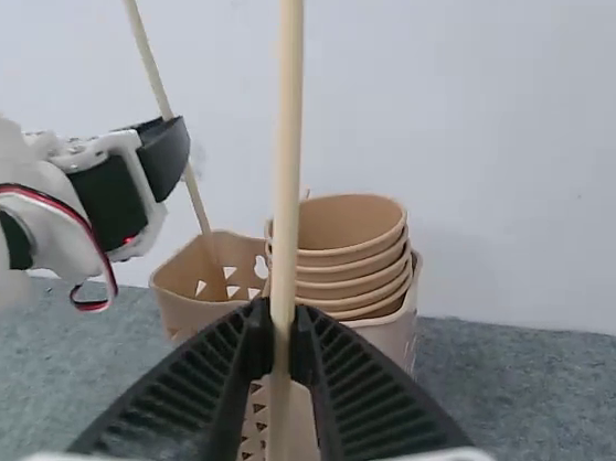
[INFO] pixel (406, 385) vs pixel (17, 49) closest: Pixel (406, 385)
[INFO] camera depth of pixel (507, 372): 39.3 centimetres
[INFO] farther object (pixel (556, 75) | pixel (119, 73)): Pixel (119, 73)
